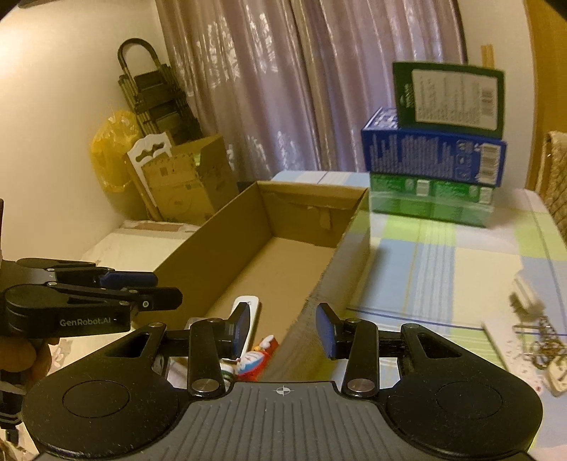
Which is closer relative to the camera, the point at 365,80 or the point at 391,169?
the point at 391,169

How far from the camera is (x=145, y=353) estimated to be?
0.222 ft

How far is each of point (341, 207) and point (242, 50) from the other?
1.482m

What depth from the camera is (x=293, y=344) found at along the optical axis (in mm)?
229

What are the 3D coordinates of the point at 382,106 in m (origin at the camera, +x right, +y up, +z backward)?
(0.548, 0.758, -1.236)

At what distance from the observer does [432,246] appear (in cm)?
43.1

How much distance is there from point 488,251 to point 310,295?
0.383 metres

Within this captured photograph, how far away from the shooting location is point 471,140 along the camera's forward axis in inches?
13.55

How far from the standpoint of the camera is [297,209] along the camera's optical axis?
0.473 meters

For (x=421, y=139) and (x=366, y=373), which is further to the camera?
(x=421, y=139)

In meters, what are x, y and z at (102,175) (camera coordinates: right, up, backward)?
(-1.059, 0.414, -1.277)

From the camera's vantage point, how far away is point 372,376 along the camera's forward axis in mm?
61

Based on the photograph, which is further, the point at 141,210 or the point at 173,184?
the point at 141,210

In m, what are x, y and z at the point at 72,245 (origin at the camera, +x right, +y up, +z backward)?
(-1.261, -0.002, -1.234)

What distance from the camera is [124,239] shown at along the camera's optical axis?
1362 mm

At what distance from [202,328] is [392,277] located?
0.378 meters

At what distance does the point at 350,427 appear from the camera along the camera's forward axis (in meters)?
0.044

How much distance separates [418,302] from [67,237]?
170.6cm

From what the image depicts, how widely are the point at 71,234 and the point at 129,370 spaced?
1.688 metres

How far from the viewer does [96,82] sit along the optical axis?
44.77 inches

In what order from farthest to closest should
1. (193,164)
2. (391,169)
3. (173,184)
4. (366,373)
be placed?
(173,184)
(193,164)
(391,169)
(366,373)

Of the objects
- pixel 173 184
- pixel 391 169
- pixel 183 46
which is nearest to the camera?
pixel 391 169

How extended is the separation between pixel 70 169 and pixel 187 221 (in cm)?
82.6
